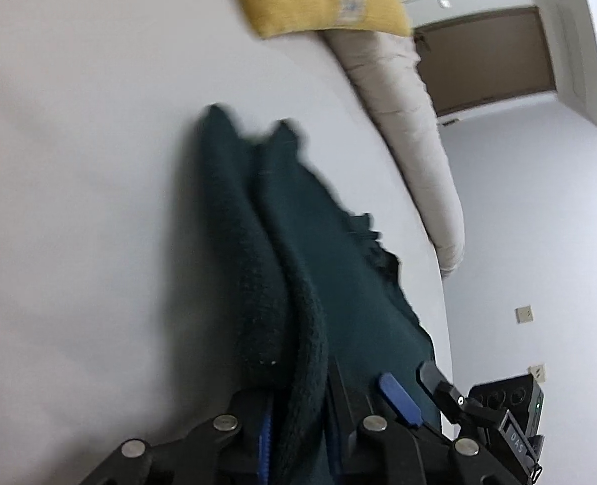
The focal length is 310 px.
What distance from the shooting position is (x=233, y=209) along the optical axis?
0.448 ft

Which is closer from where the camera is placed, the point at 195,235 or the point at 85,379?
the point at 85,379

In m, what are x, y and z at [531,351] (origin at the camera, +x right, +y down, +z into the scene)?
(1.161, 0.491, 1.112)

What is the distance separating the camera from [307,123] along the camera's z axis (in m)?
0.322

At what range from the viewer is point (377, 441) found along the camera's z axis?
0.210ft

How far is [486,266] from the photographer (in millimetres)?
1539

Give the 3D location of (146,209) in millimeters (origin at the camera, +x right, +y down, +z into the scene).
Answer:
(-66, -16, 121)

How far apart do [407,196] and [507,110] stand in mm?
2545

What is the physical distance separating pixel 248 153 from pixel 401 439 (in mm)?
165

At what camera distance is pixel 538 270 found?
1320mm

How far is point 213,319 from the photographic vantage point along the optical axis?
0.137 metres

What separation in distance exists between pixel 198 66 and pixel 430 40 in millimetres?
2754

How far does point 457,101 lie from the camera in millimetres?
2382

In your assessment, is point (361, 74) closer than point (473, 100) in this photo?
Yes

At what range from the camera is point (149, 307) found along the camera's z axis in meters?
0.110

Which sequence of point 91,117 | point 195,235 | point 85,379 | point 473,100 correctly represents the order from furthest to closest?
point 473,100 > point 195,235 > point 91,117 > point 85,379

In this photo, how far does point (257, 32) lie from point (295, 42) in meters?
0.133

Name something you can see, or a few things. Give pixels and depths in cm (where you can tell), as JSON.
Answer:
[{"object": "white bed sheet", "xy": [46, 188], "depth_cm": 8.2}, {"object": "dark green garment", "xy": [337, 299]}]
